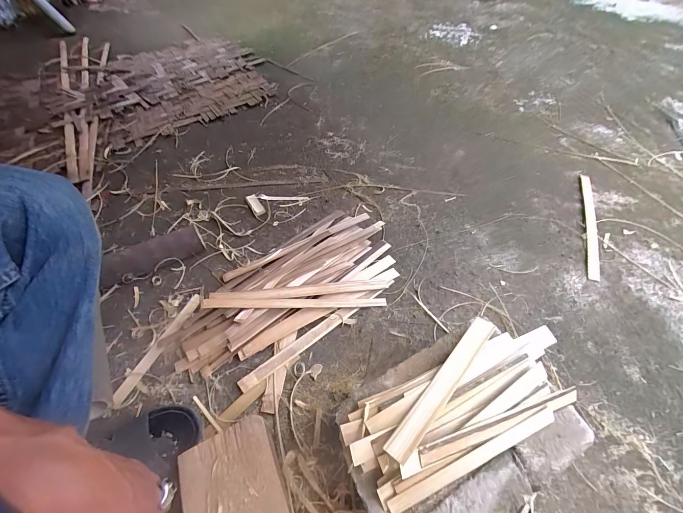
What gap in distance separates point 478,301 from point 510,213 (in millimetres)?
266

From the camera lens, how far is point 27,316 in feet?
0.967

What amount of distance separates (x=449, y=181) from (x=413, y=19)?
3.258ft

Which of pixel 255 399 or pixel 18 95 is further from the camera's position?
pixel 18 95

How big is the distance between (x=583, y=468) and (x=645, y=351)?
0.246 metres

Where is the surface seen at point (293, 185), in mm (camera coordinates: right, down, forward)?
(-131, -192, 830)

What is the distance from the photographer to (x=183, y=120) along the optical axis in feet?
3.365

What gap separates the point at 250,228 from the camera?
737 mm

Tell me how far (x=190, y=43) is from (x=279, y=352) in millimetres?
1611

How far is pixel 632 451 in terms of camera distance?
447mm

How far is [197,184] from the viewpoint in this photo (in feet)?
2.774

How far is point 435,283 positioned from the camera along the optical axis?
63.1cm

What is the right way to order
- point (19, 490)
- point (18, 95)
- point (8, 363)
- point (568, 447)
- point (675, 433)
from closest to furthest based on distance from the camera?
1. point (19, 490)
2. point (8, 363)
3. point (568, 447)
4. point (675, 433)
5. point (18, 95)

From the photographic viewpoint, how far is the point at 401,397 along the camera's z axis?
15.18 inches

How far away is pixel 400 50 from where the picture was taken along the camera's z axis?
1.279 metres

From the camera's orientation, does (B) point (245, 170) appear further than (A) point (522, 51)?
No

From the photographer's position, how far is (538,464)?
0.362m

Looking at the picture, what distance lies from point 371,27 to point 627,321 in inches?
60.67

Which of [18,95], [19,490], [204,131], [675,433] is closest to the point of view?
[19,490]

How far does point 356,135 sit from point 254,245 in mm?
523

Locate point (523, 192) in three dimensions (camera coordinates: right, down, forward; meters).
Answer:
(0.460, -0.161, 0.771)

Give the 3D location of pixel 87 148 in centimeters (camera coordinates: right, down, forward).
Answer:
(-75.6, -32.1, 90.9)

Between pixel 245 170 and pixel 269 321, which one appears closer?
pixel 269 321
